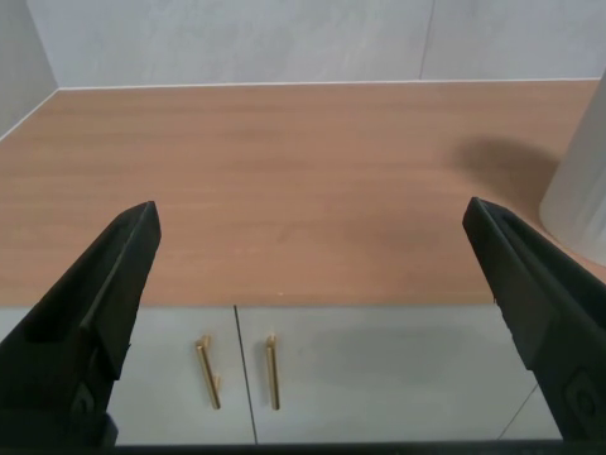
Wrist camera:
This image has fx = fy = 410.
From the viewpoint of this photo, the point at (200, 138) is 28 inches away.
From the viewpoint of this photo, the point at (490, 316) is 19 inches away.
From the viewpoint of this photo, the point at (232, 34) is 33 inches away.
